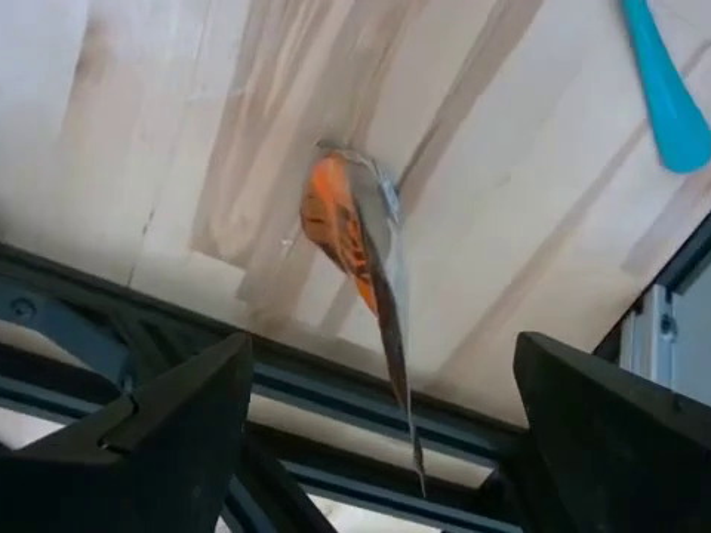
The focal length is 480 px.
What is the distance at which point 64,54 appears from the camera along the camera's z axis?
177 mm

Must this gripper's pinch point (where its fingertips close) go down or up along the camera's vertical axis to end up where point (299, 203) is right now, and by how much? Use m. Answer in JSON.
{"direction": "up", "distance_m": 0.048}

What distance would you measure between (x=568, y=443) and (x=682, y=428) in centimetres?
2.6

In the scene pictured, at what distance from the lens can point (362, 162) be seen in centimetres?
20.0

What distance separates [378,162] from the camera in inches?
8.10

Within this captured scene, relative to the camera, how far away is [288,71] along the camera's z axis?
18.7 centimetres

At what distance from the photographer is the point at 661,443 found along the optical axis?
65 millimetres

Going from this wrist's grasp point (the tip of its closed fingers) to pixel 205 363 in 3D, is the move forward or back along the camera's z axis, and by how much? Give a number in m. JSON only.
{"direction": "back", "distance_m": 0.023}

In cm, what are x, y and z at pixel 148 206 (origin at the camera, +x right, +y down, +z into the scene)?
(-9.0, -2.6, 20.6)

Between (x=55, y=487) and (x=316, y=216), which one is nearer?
(x=55, y=487)

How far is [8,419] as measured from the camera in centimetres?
24.3

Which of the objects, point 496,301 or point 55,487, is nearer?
point 55,487

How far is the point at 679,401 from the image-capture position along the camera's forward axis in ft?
0.24

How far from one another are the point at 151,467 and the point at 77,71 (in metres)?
0.17

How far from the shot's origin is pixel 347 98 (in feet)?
0.63

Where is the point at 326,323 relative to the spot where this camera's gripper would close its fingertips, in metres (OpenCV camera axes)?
(-0.023, 0.009, 0.132)

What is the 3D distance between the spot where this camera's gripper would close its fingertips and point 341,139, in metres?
0.12

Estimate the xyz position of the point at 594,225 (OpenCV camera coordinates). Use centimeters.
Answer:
(11.4, -1.9, 22.9)

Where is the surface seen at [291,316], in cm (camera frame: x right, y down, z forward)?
(-3.2, 2.5, 23.8)

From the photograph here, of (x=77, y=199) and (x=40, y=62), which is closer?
(x=40, y=62)

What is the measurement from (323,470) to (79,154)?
0.20m

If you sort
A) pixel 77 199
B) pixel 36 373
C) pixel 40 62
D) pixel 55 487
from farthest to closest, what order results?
pixel 36 373 > pixel 77 199 > pixel 40 62 > pixel 55 487

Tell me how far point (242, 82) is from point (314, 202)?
2.15 inches

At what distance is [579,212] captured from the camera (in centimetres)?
22.5

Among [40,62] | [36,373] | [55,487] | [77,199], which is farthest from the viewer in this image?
[36,373]

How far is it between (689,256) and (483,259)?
0.11 m

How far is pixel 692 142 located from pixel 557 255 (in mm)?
74
